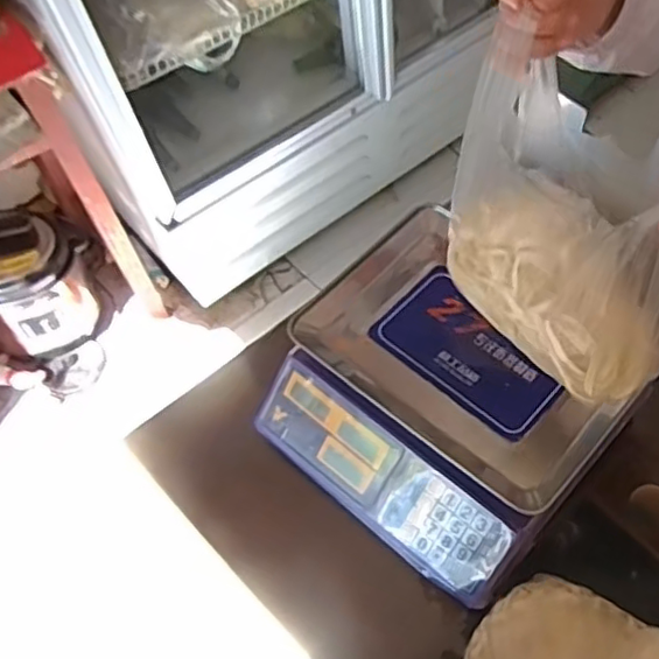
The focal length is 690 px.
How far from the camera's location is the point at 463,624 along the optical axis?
66.3 centimetres

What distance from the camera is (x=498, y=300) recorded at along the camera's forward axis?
0.540 meters

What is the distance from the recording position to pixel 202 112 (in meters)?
1.656

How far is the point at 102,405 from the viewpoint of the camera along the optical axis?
71.74 inches

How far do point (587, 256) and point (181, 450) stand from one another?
507 millimetres

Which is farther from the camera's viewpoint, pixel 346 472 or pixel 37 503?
pixel 37 503

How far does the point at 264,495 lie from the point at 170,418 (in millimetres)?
148

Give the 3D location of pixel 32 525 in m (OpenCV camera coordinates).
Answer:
(-0.679, 0.484, 1.758)

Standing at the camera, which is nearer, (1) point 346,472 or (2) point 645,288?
(2) point 645,288

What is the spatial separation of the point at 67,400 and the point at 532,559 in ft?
4.581

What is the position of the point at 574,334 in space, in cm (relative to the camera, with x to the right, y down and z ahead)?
(18.2, 0.5, 48.4)

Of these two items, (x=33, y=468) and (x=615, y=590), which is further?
(x=33, y=468)

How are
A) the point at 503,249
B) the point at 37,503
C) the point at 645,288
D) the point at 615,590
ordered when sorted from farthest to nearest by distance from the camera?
the point at 37,503, the point at 615,590, the point at 503,249, the point at 645,288

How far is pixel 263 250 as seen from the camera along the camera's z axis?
1.792 m

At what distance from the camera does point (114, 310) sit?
1.859 metres

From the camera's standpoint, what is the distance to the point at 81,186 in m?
1.491

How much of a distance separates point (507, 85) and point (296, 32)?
4.085 ft

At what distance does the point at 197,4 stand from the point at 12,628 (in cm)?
136.8

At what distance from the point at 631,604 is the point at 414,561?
0.768 ft

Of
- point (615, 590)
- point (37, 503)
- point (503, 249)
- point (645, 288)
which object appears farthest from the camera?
point (37, 503)

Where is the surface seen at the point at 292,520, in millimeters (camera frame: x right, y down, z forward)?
(-35, 211, 741)

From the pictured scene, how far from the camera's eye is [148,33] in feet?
4.417

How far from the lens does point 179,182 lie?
1.552 m
